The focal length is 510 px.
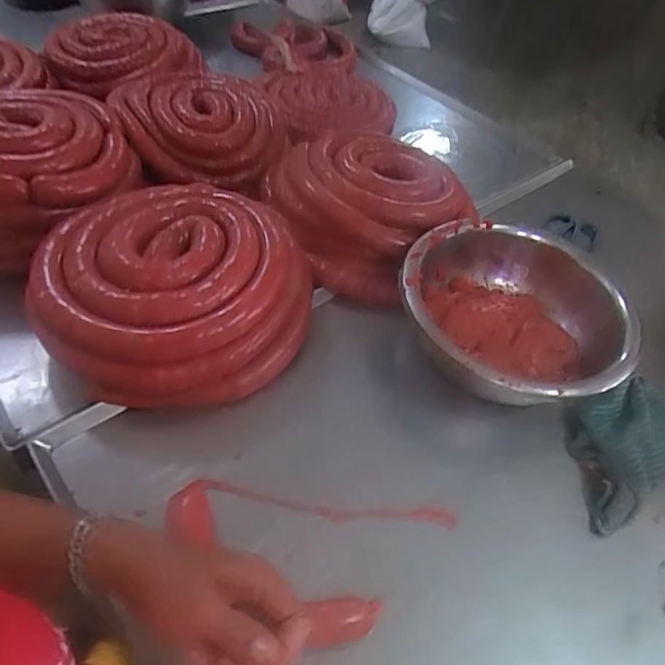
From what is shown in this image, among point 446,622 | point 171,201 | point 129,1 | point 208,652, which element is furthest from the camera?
point 129,1

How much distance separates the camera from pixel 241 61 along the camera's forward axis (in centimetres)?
132.0

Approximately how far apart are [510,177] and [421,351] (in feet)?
1.83

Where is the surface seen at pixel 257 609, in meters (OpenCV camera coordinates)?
(-0.046, 0.170, 0.315)

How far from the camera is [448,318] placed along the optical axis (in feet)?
2.17

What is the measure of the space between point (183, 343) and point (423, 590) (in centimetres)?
35.1

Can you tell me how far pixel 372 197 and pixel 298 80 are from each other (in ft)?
2.02

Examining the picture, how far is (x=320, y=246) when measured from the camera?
0.75 m

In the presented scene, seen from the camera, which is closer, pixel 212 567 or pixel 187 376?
pixel 212 567

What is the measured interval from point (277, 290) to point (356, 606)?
0.35m

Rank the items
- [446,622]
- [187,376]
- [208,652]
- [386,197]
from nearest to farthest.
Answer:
[208,652] → [446,622] → [187,376] → [386,197]

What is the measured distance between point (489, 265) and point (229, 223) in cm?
37.0

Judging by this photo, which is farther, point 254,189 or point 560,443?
point 254,189

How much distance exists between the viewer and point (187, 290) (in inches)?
22.68

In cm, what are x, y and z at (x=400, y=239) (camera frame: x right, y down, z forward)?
(9.9, -13.5, 74.4)

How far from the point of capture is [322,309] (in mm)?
733

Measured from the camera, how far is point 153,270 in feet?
1.92

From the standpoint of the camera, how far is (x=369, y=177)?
77.1cm

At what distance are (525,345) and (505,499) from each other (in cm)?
20.6

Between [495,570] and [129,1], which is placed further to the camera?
[129,1]

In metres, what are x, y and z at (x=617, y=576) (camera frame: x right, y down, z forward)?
(0.294, 0.251, 0.526)

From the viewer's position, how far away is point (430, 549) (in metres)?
0.52

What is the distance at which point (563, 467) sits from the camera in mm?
596
